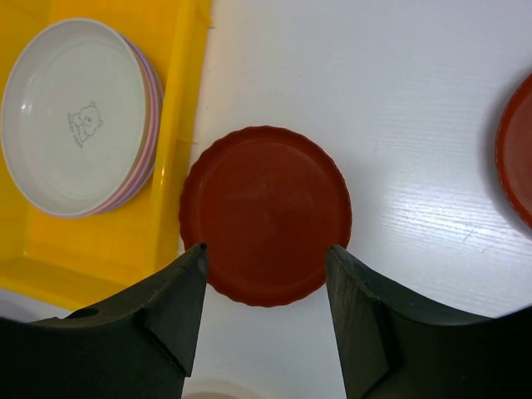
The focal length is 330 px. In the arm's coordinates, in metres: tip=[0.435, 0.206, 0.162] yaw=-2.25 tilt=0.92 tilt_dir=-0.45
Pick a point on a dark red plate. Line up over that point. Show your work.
Dark red plate: at (264, 197)
Going straight down, the gripper lands at: (319, 230)
Offset right in the image ≈ -0.053 m
Offset up in the image ≈ 0.033 m
Image right, in the arm's axes = (cos(yaw), sin(yaw)) = (cos(-2.25), sin(-2.25)) = (-0.628, -0.778)
Image up, in the arm's axes = (-sin(yaw), cos(yaw)) = (0.778, -0.628)
Move = offset right × image right + offset up × image up = -0.053 × (-0.628, -0.778) + 0.033 × (0.778, -0.628) = (0.059, 0.021) m
Goal = tip + move = (0.435, 0.206) + (0.059, 0.021) = (0.494, 0.227) m
Length of the move = √(0.059² + 0.021²) = 0.063 m
Lined up to begin with (within 0.02 m)? 0.063 ≥ 0.02, so no
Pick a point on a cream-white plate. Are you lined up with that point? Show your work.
Cream-white plate: at (75, 104)
Going straight down, the gripper lands at: (319, 230)
Offset right in the image ≈ -0.257 m
Offset up in the image ≈ 0.137 m
Image right, in the arm's axes = (cos(yaw), sin(yaw)) = (cos(-2.25), sin(-2.25)) = (-0.628, -0.778)
Image up, in the arm's axes = (-sin(yaw), cos(yaw)) = (0.778, -0.628)
Move = offset right × image right + offset up × image up = -0.257 × (-0.628, -0.778) + 0.137 × (0.778, -0.628) = (0.268, 0.114) m
Goal = tip + move = (0.435, 0.206) + (0.268, 0.114) = (0.703, 0.320) m
Length of the move = √(0.268² + 0.114²) = 0.291 m
Lined up (within 0.02 m)? 0.291 ≥ 0.02, so no
